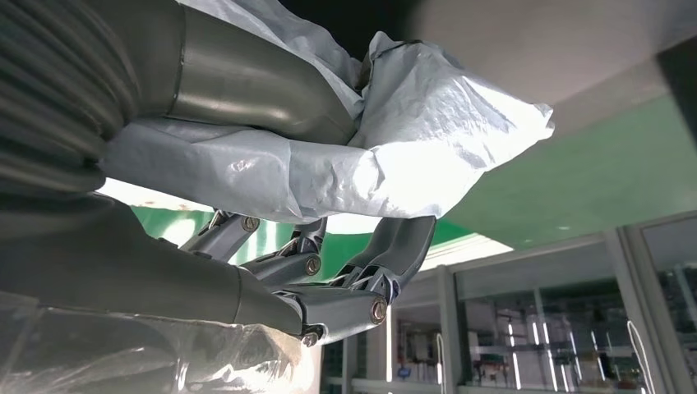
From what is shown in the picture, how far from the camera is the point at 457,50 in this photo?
21.5 centimetres

